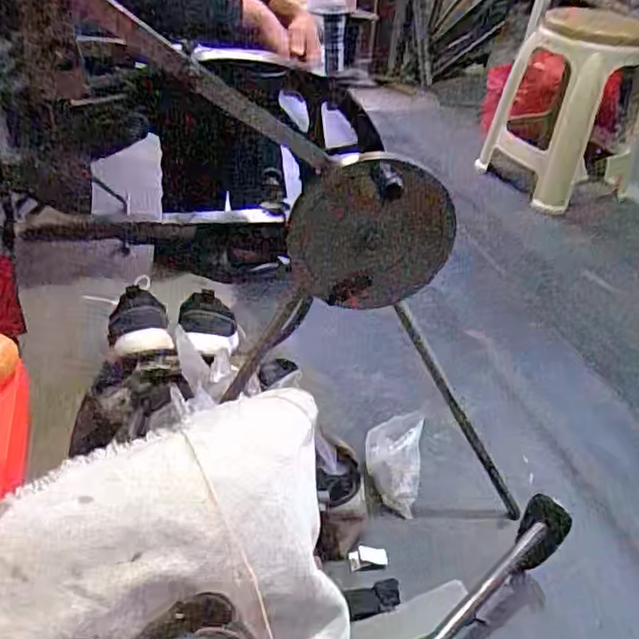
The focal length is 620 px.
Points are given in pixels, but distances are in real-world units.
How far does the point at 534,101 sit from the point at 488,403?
101.3cm

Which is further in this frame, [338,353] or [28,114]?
[338,353]

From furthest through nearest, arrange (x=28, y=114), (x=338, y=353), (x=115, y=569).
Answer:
(x=338, y=353)
(x=28, y=114)
(x=115, y=569)

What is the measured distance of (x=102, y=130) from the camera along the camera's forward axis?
21.57 inches

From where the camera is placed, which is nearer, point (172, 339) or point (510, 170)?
point (172, 339)

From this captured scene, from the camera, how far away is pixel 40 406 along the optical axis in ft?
2.97

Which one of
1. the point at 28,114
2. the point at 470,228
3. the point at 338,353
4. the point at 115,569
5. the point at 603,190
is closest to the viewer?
the point at 115,569

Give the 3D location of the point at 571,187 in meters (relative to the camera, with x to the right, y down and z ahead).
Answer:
(0.592, -0.309, 1.465)

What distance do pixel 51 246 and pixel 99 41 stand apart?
63.8 centimetres

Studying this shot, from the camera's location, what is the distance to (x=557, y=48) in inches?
59.68

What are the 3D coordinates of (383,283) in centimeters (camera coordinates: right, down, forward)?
(6.7, -3.8, 65.2)

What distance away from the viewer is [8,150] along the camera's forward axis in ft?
1.79

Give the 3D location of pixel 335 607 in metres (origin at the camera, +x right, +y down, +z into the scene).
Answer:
(0.011, 0.206, 0.447)

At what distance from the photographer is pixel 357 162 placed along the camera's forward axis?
542mm

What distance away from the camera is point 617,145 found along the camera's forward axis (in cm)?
142.4

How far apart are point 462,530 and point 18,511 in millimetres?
607

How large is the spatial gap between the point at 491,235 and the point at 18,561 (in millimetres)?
1210

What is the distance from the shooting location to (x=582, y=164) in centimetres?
145.7

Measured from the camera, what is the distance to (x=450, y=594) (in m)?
0.74

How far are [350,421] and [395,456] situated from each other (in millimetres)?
156

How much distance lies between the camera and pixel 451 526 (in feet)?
2.68

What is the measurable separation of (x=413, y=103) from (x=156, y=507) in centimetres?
154.7

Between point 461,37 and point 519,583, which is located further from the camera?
point 461,37
